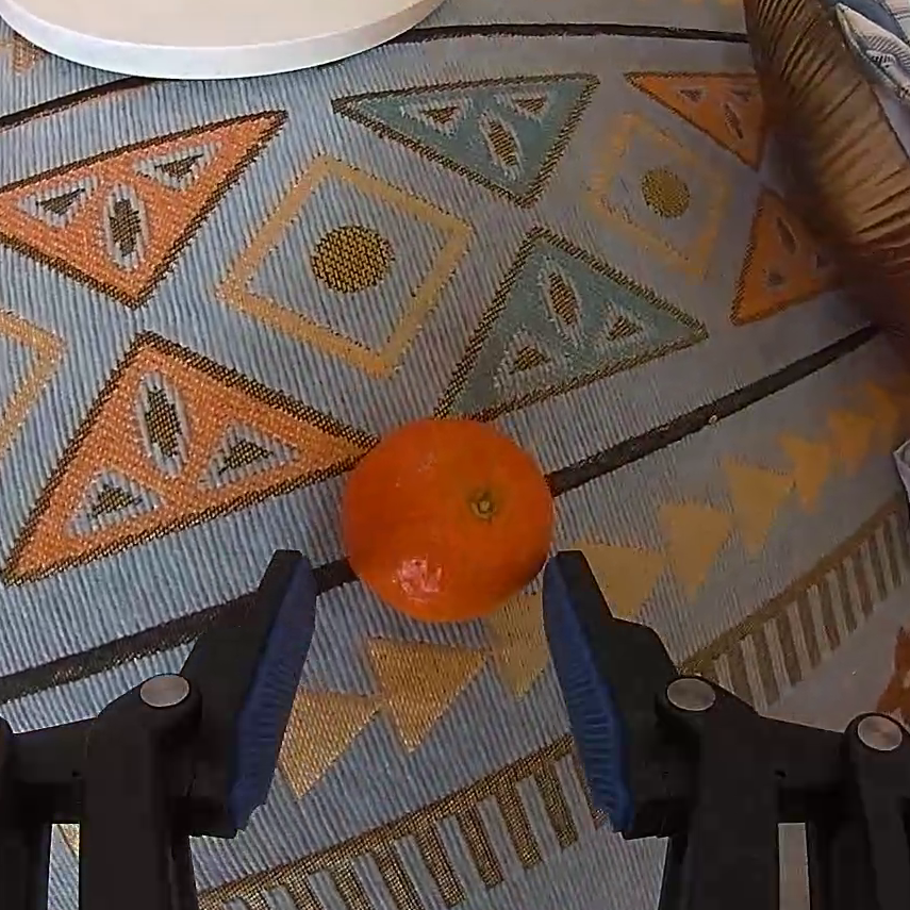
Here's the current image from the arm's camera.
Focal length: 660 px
Input: In this picture, how far from the camera is the brown ribbed plate seen at (870, 210) in cm?
Output: Roughly 13.6 cm.
Input: In this picture, how far from the camera is the small orange seen at (444, 508) in cm?
Output: Roughly 11.1 cm.
Input: Set the gripper width for the small orange seen at (444, 508): how wide is it in cm?
Output: Best guess: 3.8 cm.
